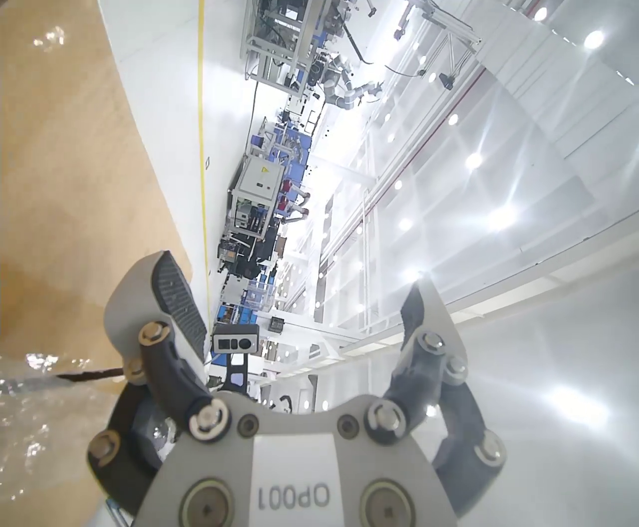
What's the spatial distance between the spot at (329, 74) and the spot at (250, 43)? Answer in metres. Roughly 1.27 metres
How far off is the spot at (245, 179) from whoever took this picture? Answer in metres. Roughly 4.60 metres
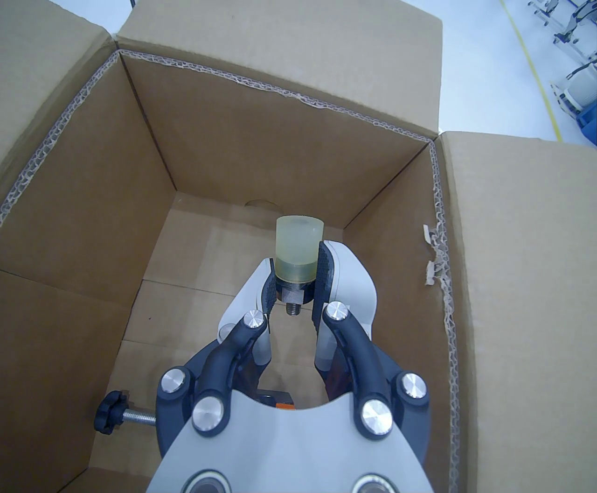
What's the spatial distance between the spot at (454, 213) and the spot at (349, 481)? Answer in metres. Roughly 0.14 metres
How far off is the spot at (454, 213) from whoever took this picture? Answer in metres. Roughly 0.14 metres
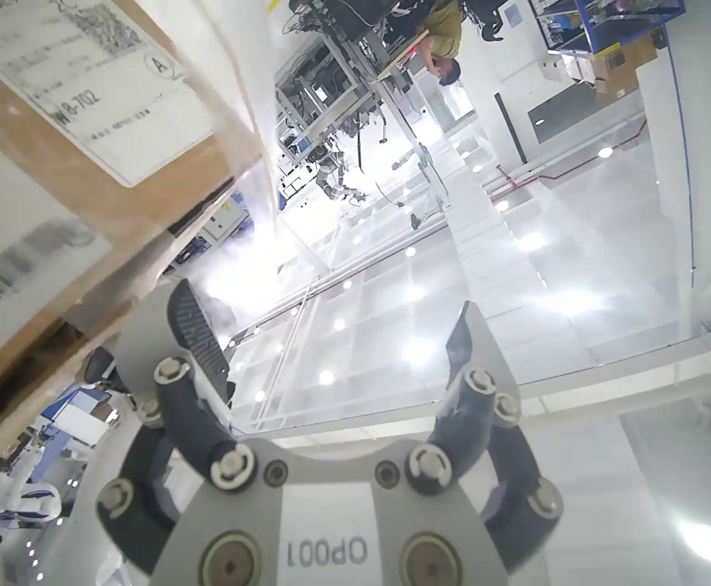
What's the spatial distance between the spot at (550, 50) and the spot at (315, 32)? Answer in metres. Roughly 2.88 metres
How far off is the spot at (351, 110) from whoever took this picture? Answer in metres. Roughly 3.26 metres
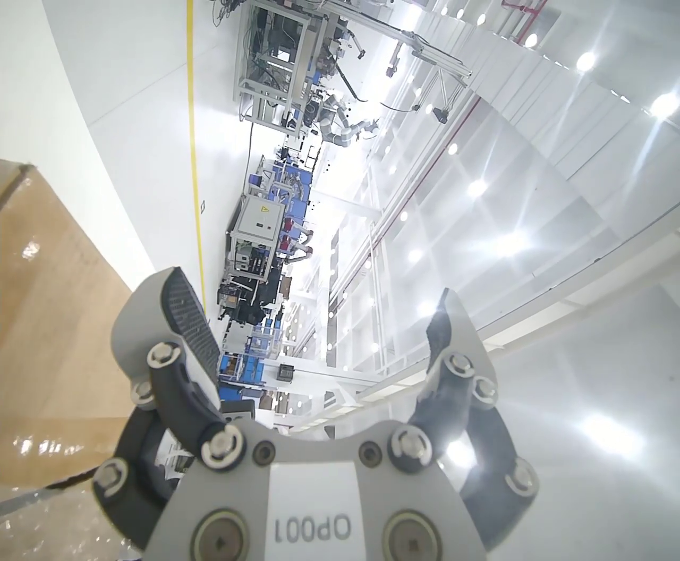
What's the spatial distance between the spot at (310, 285) and the spot at (128, 23)? Answer in metres. Roughly 8.59 metres
How far off is the spot at (130, 141) from whoever took this picture? Answer in metres. Roughly 1.32 metres
